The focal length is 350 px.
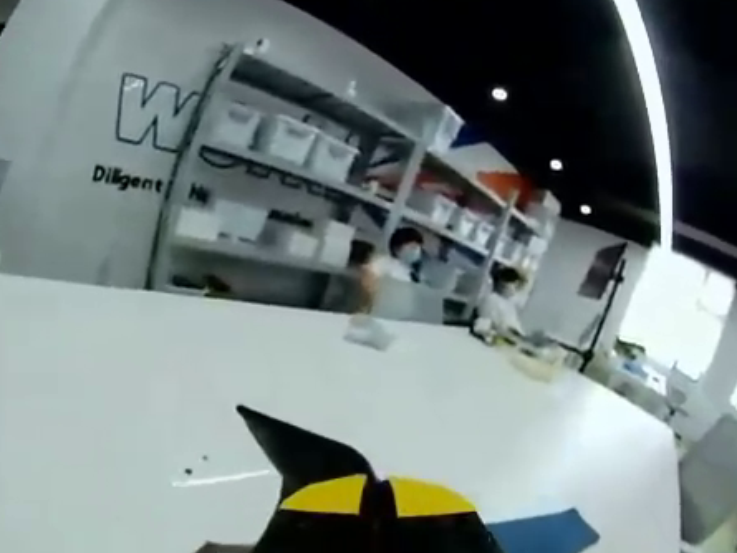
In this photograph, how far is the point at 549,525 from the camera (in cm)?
38.5

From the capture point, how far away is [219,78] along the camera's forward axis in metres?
1.535

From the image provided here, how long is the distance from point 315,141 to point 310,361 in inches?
67.11

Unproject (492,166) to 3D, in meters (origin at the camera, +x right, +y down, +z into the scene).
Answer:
(1.598, -1.478, 4.265)

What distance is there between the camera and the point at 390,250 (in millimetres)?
2440

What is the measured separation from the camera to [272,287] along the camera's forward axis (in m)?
2.751

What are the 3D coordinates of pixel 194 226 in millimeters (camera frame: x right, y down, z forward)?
(-959, -300, 1771)

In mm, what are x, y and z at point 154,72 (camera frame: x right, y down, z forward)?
(-1414, -1409, 1731)

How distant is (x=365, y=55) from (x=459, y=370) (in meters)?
2.809

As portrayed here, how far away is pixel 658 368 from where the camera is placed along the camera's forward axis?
3.853 meters

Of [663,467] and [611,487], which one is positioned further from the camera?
[663,467]

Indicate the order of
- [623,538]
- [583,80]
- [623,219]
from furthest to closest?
[623,219] → [583,80] → [623,538]

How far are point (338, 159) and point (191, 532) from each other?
7.206 feet

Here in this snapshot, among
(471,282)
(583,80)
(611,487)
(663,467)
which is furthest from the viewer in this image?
(471,282)

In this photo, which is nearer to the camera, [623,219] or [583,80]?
[583,80]

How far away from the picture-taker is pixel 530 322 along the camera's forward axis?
5358mm

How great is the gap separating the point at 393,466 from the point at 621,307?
5713mm

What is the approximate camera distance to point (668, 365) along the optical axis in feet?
12.339

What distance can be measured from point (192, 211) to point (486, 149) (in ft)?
11.768

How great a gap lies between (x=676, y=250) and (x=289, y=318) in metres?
6.093

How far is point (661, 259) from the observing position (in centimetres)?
425.4

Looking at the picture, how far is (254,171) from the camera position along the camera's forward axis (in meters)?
2.450

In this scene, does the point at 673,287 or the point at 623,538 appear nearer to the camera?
the point at 623,538
